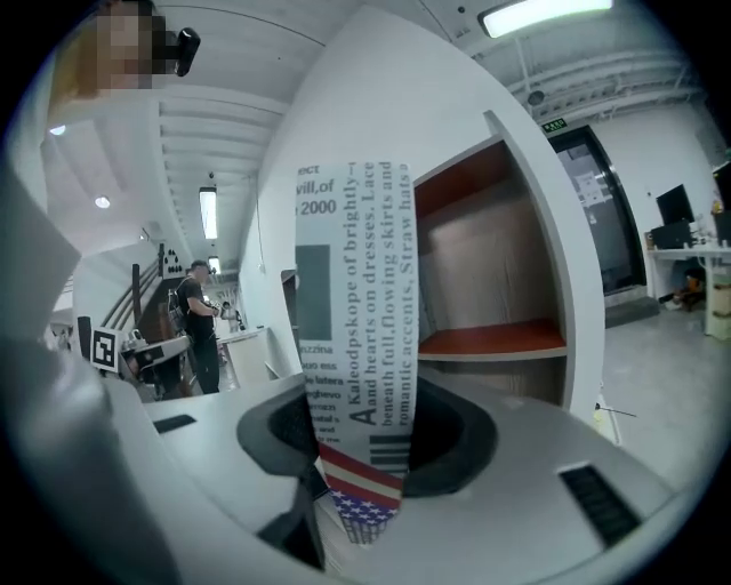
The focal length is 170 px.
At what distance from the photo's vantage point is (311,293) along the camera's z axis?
0.071 m

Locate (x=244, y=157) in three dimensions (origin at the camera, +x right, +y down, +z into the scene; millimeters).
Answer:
(-1416, -1509, 1459)

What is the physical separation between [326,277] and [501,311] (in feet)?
1.174

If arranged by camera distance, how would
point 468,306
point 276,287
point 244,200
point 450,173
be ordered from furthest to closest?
point 244,200 → point 276,287 → point 468,306 → point 450,173

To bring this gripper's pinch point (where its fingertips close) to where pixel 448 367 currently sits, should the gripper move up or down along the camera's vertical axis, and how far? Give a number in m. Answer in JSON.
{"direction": "down", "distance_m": 0.143}

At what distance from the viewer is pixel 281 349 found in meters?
1.595

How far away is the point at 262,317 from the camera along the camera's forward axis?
83.45 inches

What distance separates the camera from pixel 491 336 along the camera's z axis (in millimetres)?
254

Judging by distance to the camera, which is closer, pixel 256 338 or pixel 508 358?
pixel 508 358

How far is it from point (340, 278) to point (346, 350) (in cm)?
3.1

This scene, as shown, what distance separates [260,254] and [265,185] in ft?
2.391

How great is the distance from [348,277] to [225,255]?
5.262 meters

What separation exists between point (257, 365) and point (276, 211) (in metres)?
1.362

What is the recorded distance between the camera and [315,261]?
7.0cm

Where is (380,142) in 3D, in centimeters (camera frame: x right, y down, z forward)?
(4.2, -44.7, 43.8)

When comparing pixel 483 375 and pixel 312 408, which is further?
pixel 483 375

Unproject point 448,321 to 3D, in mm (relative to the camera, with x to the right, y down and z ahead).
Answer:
(187, 79, 373)

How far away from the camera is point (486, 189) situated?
26.1 centimetres

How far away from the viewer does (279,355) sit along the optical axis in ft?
5.678

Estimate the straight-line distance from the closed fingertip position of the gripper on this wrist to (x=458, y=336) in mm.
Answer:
279

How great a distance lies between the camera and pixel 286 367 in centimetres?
160.5

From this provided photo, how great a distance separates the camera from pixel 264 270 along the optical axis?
1.649 m

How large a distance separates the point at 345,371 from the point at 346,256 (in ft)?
0.165

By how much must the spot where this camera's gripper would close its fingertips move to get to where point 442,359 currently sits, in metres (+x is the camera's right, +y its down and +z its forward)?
(0.127, 0.062, 0.144)

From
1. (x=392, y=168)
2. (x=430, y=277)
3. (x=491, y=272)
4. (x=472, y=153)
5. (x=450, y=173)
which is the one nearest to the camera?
(x=392, y=168)

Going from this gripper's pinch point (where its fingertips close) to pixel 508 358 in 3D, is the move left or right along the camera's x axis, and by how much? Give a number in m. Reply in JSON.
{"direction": "right", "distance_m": 0.195}

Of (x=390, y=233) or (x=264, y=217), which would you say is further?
(x=264, y=217)
